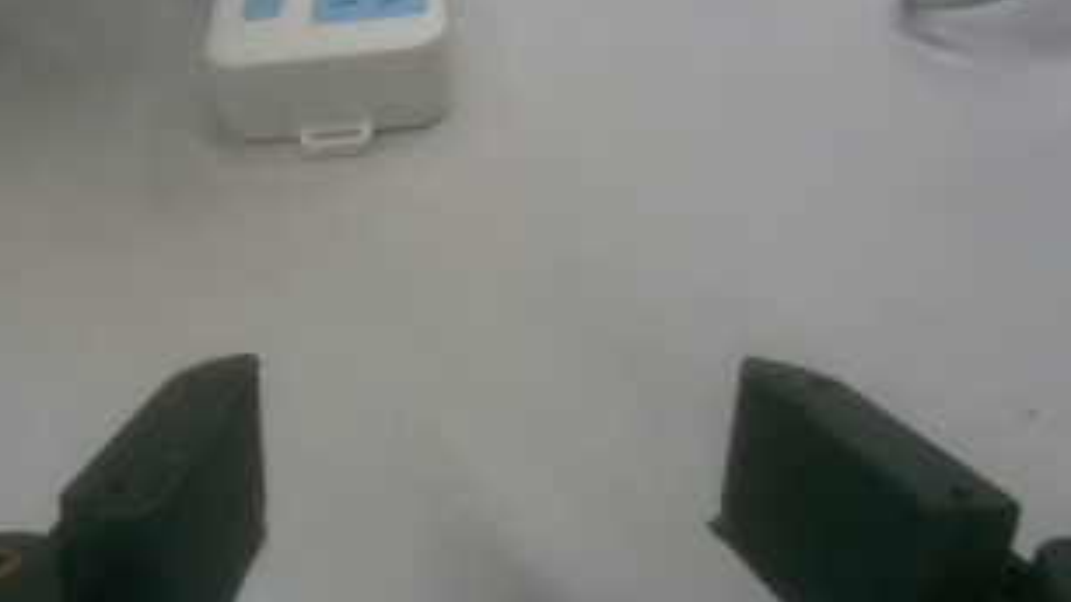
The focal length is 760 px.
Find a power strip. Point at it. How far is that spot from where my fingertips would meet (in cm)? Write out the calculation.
Where the fingertips would meet: at (485, 397), depth ≈ 11.2 cm
Power strip: at (327, 19), depth ≈ 21.4 cm
Forward = object depth − fingertip depth = 21.4 − 11.2 = 10.2 cm
Right of the fingertips ≈ -3.7 cm
Down from the fingertips ≈ -10.1 cm
Total distance = √(forward² + right² + down²) = √(10.2² + (-3.7)² + (-10.1)²) = 14.8 cm
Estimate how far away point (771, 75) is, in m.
0.24
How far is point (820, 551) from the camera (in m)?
0.08
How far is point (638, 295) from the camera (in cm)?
19.1
